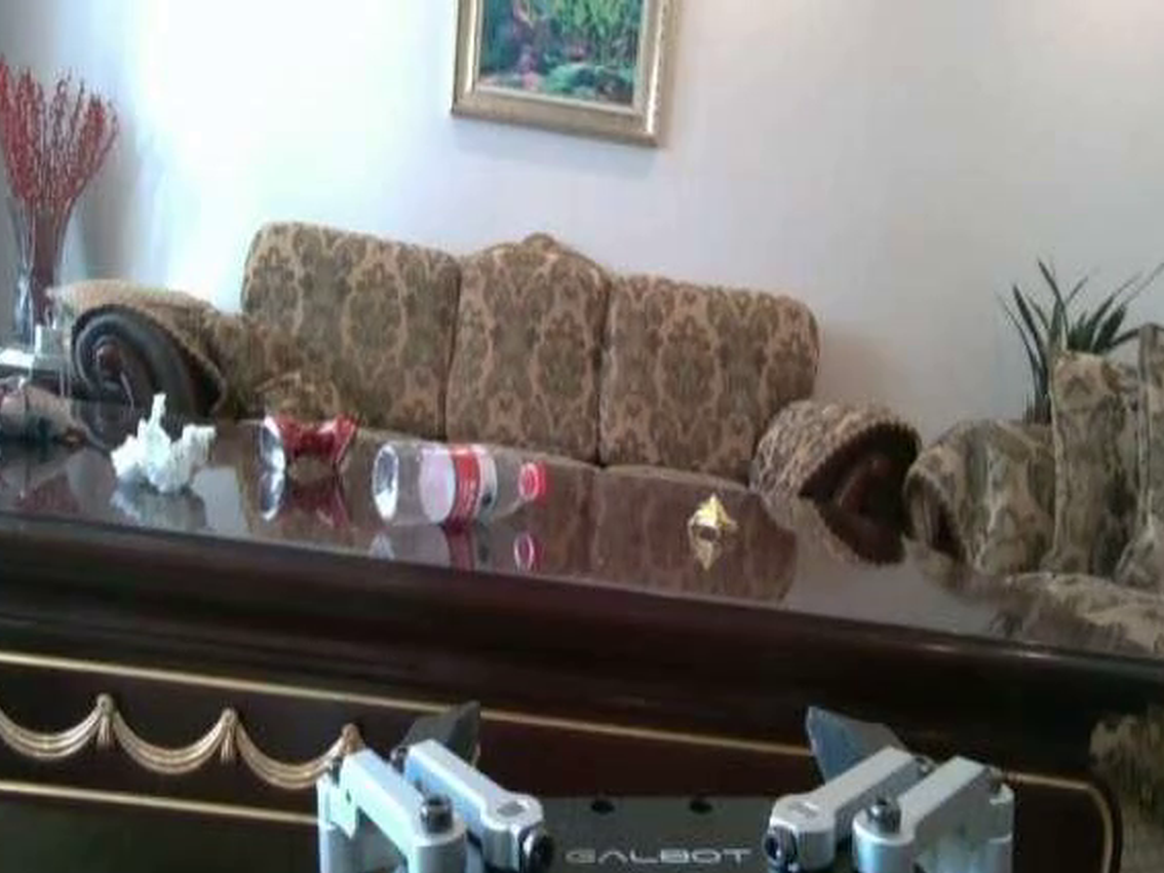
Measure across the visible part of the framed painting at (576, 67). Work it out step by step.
Real span ≈ 79.9 cm
Edge pixels: (456, 61), (665, 72)
Span in pixels = sqrt((665 - 456)^2 + (72 - 61)^2) = 209 px
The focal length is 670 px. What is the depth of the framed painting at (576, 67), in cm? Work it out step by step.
Depth = focal length * real span / span in pixels = 670 * 79.9 / 209 = 256.1 cm
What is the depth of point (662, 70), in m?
2.552
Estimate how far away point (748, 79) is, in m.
2.575
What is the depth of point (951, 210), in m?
2.629
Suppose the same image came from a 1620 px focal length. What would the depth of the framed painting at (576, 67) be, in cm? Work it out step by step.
Depth = focal length * real span / span in pixels = 1620 * 79.9 / 209 = 619.3 cm
